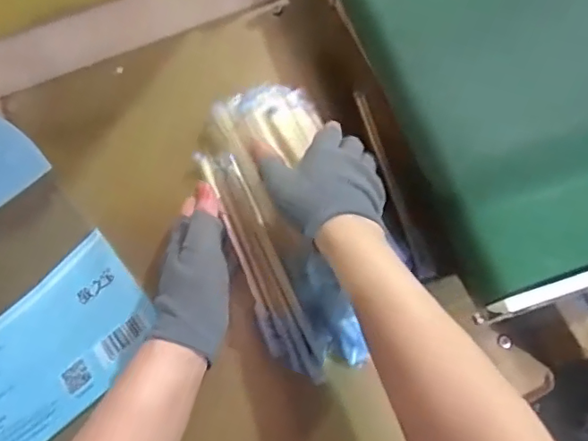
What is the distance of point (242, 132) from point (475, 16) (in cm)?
23.1

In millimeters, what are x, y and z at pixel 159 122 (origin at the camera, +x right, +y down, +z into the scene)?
(-148, -106, 601)

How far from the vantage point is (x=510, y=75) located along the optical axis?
47.9cm

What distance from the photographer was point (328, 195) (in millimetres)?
423

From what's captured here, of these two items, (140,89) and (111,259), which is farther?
(140,89)

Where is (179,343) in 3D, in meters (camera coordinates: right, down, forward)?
(-0.082, 0.088, 0.389)

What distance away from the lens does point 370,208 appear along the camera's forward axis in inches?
17.33

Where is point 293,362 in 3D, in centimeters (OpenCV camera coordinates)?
(-0.1, 12.6, 48.4)

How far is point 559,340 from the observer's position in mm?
486

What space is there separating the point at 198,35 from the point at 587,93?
0.395 m

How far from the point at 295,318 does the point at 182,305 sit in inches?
4.87

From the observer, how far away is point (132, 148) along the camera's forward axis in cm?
58.5

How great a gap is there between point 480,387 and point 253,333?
23.7 centimetres

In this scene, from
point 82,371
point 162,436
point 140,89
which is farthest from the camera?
point 140,89

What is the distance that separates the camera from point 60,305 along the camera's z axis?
507mm

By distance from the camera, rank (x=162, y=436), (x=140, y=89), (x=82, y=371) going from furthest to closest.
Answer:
(x=140, y=89) → (x=82, y=371) → (x=162, y=436)

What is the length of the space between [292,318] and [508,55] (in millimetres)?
294

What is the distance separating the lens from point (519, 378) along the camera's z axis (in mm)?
497

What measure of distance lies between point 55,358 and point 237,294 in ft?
0.567

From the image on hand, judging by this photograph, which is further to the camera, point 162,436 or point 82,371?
point 82,371

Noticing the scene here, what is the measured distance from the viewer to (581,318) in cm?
44.6

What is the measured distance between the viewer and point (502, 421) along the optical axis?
0.304 meters
